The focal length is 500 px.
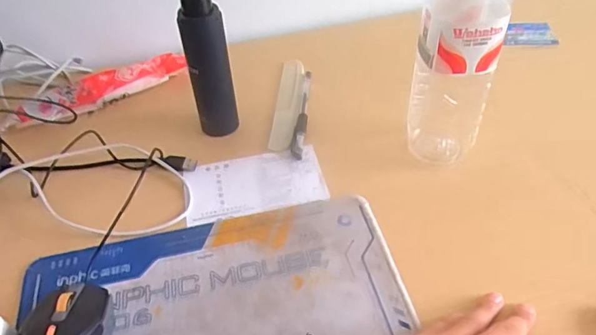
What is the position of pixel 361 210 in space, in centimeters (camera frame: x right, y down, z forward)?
(5.7, 3.8, 44.3)

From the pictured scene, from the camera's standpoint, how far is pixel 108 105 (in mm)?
577

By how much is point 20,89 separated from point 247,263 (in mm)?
396

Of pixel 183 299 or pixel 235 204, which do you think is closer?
pixel 183 299

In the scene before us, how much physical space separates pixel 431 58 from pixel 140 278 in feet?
0.982

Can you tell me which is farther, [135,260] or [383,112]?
[383,112]

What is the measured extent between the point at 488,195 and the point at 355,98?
0.595 ft

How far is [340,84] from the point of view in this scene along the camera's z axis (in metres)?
0.582

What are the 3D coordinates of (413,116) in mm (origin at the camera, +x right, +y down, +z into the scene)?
(114, -50, 486)

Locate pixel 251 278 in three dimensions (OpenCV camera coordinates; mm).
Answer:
(-38, 90, 402)

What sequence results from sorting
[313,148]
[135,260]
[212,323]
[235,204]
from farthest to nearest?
[313,148]
[235,204]
[135,260]
[212,323]

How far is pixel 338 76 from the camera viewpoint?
1.948 feet

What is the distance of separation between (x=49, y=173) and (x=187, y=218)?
15.9 centimetres

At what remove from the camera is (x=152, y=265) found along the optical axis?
1.358 ft

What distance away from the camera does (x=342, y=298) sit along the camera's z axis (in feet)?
1.258

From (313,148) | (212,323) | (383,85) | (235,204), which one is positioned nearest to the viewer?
(212,323)

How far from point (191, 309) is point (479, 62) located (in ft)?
0.993

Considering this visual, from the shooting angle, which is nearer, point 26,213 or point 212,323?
point 212,323

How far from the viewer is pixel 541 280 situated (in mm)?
405

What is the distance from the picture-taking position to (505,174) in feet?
1.580

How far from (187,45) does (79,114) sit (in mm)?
181

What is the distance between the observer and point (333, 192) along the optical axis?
472 mm

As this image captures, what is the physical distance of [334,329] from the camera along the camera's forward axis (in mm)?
368
